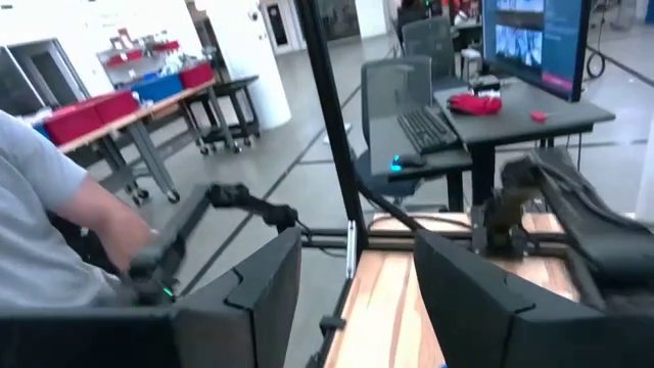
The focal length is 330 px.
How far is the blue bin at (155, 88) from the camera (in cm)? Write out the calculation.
True span: about 44.3 cm
Edge pixels: (138, 93), (181, 83)
Span in the image = sqrt((181 - 138)^2 + (93 - 83)^2) = 44 px
Depth = focal length * true span / span in the image = 330 * 44.3 / 44 = 332.2 cm
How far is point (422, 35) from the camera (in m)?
3.087
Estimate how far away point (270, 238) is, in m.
2.647
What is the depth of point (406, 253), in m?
0.928
